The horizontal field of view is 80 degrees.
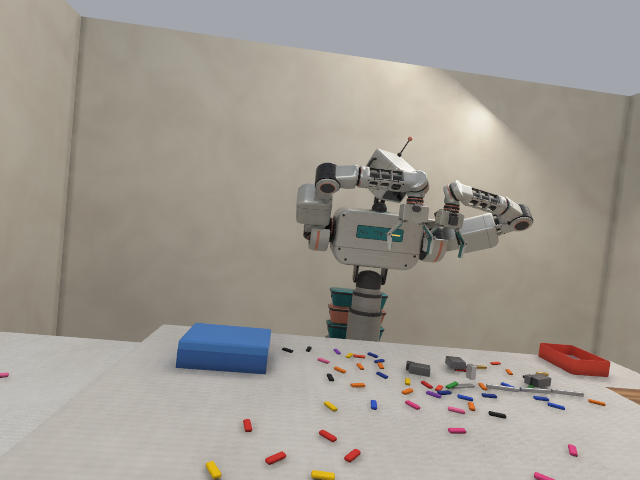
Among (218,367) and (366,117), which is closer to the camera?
(218,367)

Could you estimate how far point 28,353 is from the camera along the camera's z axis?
100.2 cm

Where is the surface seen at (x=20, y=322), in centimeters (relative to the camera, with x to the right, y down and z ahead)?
(-174.3, 48.0, 221.5)

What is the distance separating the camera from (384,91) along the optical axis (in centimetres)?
267.9

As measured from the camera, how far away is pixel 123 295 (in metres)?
2.605

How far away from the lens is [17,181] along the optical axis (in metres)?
2.074

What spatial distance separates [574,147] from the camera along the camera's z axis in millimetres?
2811

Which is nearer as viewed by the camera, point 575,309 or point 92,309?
point 92,309

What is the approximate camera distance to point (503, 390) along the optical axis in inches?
43.18

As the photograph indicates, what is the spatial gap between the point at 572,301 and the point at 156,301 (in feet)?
9.975

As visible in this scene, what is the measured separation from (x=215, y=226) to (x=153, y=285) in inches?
23.08

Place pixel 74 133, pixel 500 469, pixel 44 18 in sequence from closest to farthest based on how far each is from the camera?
1. pixel 500 469
2. pixel 44 18
3. pixel 74 133

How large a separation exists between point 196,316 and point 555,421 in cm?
224.1

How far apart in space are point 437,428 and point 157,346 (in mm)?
819

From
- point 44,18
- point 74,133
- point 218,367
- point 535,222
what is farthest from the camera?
point 535,222

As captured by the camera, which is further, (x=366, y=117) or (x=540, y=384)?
(x=366, y=117)

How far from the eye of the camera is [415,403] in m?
0.951

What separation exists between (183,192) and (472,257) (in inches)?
83.02

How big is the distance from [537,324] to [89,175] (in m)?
3.363

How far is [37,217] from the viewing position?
7.443ft

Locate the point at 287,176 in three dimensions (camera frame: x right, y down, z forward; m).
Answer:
(-0.227, -0.443, 2.654)

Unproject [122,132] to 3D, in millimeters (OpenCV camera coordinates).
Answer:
(-1324, -721, 2552)

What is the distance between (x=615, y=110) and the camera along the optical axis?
2.822m
